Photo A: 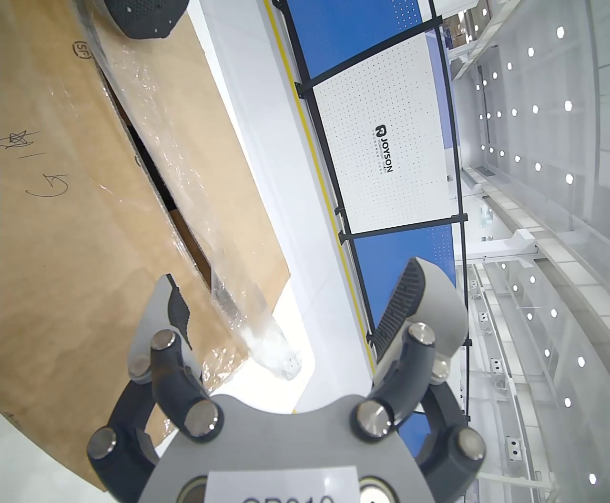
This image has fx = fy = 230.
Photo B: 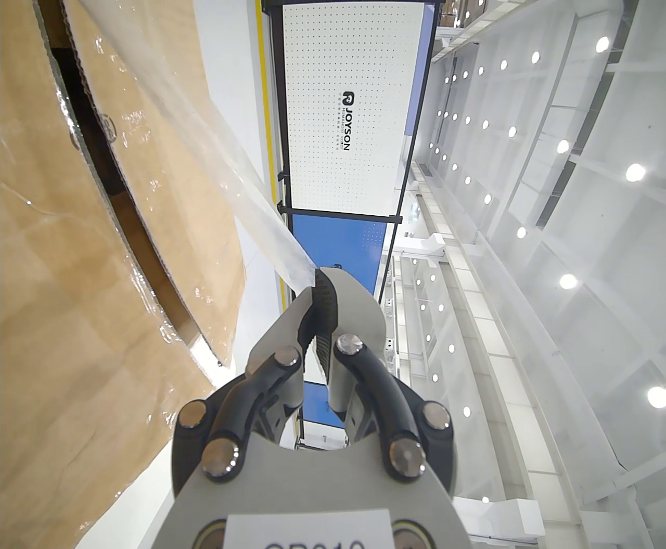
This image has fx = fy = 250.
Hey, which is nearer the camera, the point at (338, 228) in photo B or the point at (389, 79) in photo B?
The point at (389, 79) in photo B.
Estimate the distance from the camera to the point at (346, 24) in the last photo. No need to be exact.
Roughly 1.6 metres.
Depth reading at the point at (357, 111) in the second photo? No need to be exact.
Roughly 1.9 metres.
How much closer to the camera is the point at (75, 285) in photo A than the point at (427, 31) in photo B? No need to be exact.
1.4 metres.
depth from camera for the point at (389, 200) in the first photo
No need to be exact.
Roughly 2.2 metres.
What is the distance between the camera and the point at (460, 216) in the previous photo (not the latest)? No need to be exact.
Roughly 2.0 metres.
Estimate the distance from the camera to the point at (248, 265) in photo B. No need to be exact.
Roughly 2.0 metres.
